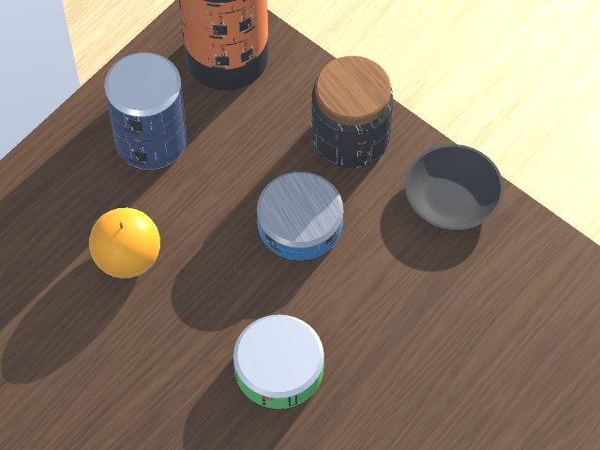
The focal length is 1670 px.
In this image, the depth of the bowl at (454, 187) is roughly 168 cm.
Out of the jar at (352, 112) and the spot at (63, 53), closest to the camera is the jar at (352, 112).
The depth of the spot at (394, 82) is 270 cm.
The bowl at (454, 187) and the can at (278, 361) are 27 cm apart.
The camera sees the can at (278, 361) at a depth of 156 cm.
Measured point to point, the jar at (352, 112) and the spot at (63, 53) are 79 cm apart.
Measured from the camera, the spot at (477, 212) is 167 cm away.
In this image, the depth of the spot at (97, 186) is roughly 169 cm.
